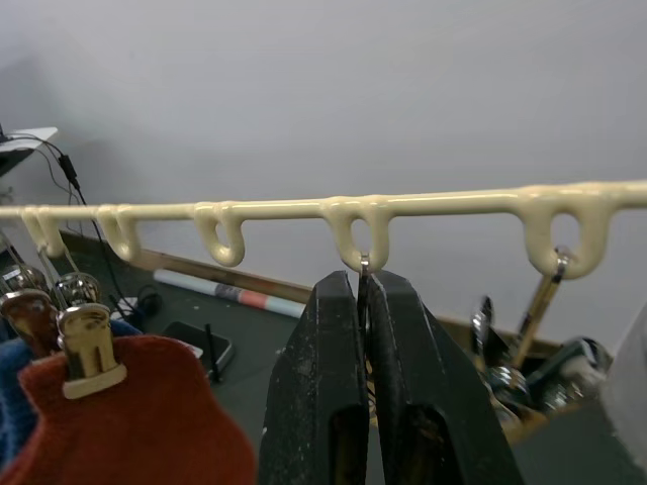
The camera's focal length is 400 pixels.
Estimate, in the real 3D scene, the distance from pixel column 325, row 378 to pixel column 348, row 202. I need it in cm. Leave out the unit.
5.1
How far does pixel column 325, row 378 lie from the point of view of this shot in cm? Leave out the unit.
6.2
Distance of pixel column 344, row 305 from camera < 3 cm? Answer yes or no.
No.
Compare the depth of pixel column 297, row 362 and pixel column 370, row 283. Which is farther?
pixel column 370, row 283
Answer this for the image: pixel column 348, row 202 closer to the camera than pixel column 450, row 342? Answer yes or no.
No.
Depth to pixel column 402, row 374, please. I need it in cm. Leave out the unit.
6.3
